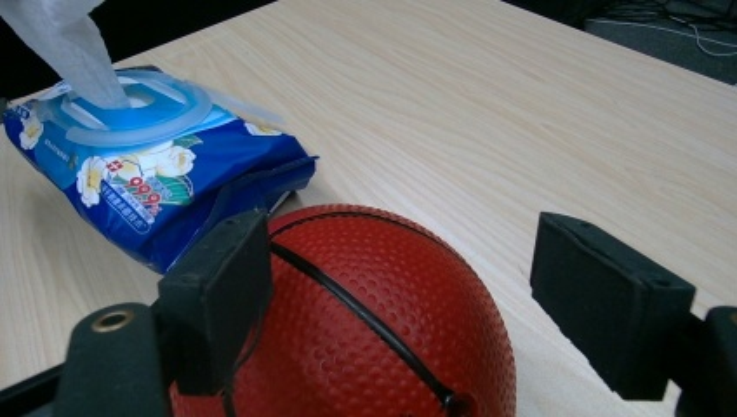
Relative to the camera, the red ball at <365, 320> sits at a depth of 0.08 meters.
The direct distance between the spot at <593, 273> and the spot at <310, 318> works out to 0.06 meters.
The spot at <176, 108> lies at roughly 0.23 meters from the camera.
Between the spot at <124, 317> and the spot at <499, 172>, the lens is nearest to the spot at <124, 317>.
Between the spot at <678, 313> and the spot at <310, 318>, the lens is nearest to the spot at <678, 313>.
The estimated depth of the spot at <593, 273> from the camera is 0.08 meters.
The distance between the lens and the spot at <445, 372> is 0.08 meters.
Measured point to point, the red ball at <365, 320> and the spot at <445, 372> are 0.02 meters apart.
